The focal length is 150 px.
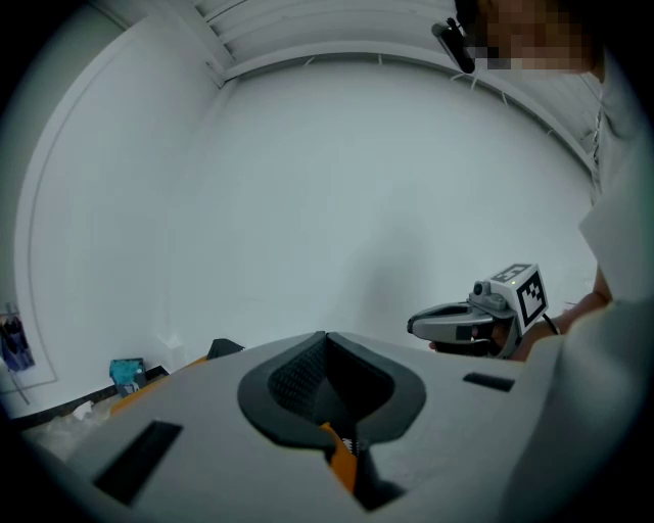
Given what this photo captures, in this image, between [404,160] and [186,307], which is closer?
[404,160]

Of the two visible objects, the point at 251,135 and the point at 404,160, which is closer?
the point at 404,160

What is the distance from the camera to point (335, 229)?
673 millimetres

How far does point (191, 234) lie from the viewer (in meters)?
0.799

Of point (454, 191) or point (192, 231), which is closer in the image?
point (454, 191)

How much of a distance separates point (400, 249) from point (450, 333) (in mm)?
549

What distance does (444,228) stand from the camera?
59.6 cm

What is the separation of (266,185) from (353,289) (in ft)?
2.234

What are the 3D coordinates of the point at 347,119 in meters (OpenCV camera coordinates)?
(0.139, -0.816, 0.698)

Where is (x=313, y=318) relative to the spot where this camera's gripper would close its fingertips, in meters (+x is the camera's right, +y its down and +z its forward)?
(-0.056, 0.207, 0.554)

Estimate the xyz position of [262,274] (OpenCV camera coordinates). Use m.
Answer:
(-0.298, 0.068, 0.713)

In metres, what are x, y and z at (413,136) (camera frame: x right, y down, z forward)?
(0.489, -0.679, 0.636)

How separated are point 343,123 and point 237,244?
2.947 feet

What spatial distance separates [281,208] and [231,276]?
1.437ft

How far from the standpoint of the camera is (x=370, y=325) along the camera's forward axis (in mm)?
625

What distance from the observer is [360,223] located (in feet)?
2.162

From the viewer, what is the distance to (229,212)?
0.762m

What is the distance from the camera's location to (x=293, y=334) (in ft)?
2.212

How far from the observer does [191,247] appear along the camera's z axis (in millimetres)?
794

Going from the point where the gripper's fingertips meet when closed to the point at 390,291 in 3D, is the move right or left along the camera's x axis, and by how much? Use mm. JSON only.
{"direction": "right", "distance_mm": 278}

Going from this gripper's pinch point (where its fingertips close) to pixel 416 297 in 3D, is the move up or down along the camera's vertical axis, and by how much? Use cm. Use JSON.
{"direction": "down", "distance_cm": 11.0}

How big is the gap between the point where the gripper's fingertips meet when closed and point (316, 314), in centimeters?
58.6

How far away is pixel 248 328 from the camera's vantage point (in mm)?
712

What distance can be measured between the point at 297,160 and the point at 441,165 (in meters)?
0.755

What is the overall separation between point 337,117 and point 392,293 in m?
1.003
